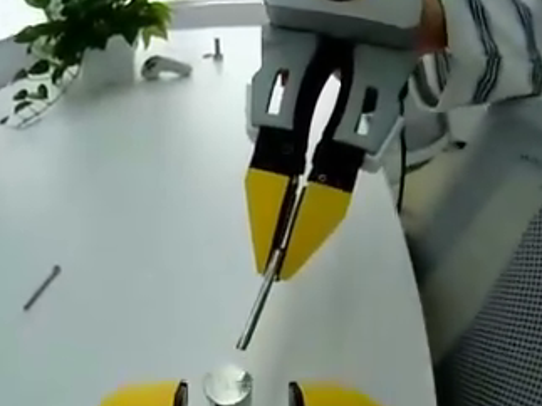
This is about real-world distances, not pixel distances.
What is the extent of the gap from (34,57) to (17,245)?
50.66 inches

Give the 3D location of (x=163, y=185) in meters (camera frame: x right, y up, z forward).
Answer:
(-0.117, 0.020, 0.377)

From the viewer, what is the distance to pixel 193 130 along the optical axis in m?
0.507

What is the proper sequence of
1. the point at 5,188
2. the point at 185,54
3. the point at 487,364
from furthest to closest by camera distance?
the point at 185,54 > the point at 5,188 > the point at 487,364

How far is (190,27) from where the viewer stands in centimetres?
224.4

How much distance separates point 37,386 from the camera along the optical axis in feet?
0.562

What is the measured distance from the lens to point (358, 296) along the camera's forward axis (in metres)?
0.252

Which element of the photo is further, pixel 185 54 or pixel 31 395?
pixel 185 54

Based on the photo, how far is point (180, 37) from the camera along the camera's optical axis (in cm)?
142.7

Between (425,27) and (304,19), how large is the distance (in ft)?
0.270

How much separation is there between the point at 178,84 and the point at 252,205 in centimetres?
66.4

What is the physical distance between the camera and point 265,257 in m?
0.159

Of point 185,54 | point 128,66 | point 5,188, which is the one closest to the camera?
point 5,188

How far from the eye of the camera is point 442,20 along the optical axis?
18.7 cm

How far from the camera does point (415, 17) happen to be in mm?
140

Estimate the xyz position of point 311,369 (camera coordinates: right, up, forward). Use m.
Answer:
(0.027, -0.102, 0.201)

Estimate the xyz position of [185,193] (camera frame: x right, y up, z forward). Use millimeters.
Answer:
(-89, 10, 363)

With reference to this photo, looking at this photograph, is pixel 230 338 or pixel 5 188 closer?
pixel 230 338

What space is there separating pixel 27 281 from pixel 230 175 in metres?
0.239

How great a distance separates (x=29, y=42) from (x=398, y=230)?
0.813 metres

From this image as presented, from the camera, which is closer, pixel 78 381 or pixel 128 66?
pixel 78 381

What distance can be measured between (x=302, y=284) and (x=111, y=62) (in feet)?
2.428

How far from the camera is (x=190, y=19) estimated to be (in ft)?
7.209
